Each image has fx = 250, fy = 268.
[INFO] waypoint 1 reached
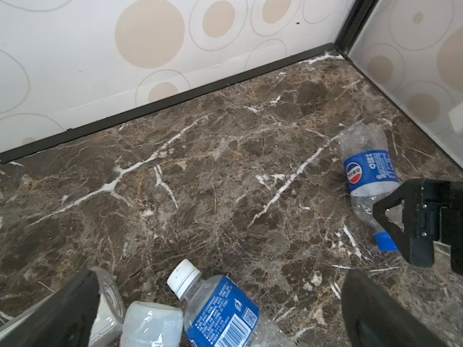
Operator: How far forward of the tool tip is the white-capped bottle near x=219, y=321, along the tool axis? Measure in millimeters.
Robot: 67 mm
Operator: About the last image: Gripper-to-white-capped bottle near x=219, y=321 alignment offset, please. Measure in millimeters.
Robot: 2 mm right, 143 mm down
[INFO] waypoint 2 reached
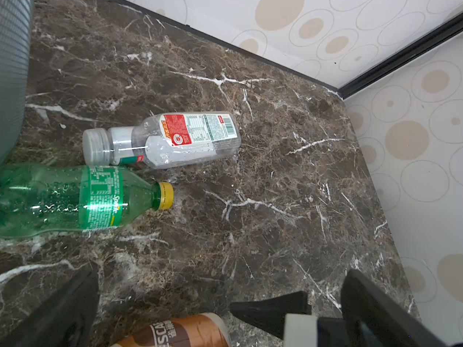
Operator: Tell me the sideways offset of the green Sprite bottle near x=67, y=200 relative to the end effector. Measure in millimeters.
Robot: 133 mm left
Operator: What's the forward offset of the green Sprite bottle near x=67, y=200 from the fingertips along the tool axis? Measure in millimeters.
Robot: 110 mm
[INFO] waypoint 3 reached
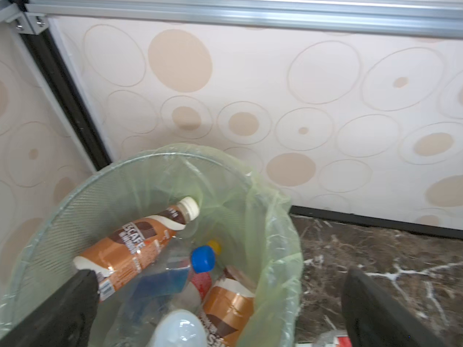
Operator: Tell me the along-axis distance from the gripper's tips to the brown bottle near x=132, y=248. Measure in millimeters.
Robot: 152 mm
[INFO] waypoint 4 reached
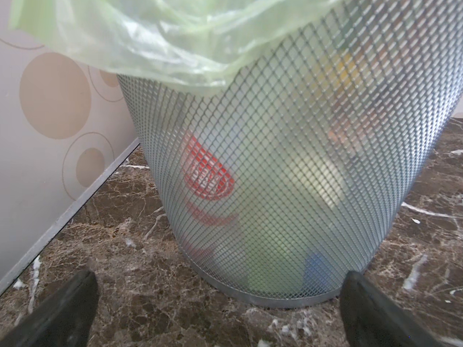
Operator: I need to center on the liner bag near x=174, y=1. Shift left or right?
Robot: left
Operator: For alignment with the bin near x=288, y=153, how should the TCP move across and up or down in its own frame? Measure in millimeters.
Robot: 31 mm right, 36 mm up
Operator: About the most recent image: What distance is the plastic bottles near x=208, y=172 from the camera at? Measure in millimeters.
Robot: 121 mm
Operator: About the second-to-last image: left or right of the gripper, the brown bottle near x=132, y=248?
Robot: left
